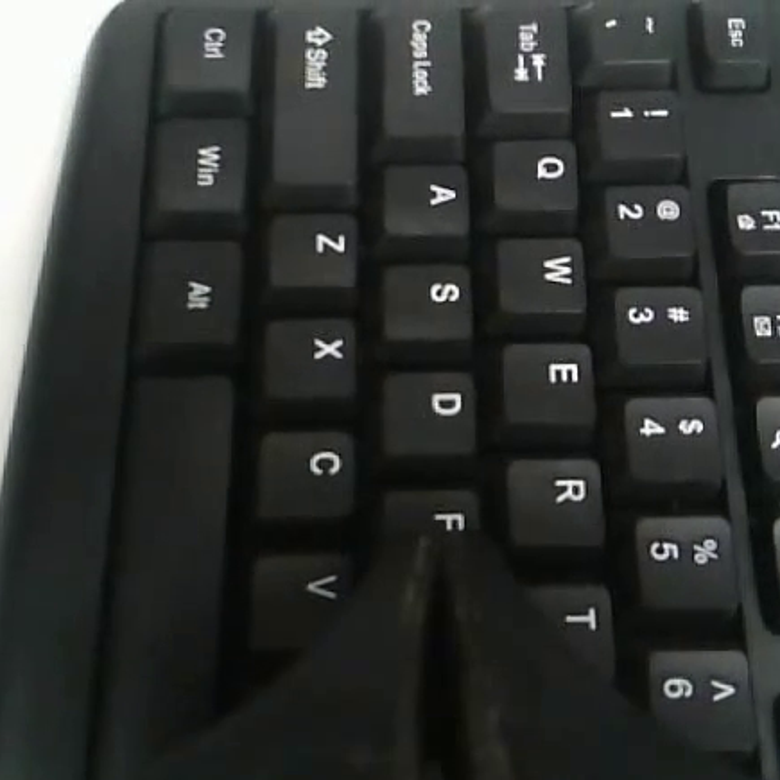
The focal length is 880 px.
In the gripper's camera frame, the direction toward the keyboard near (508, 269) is up.
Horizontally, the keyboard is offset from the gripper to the right.
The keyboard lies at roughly 5.7 inches from the camera.
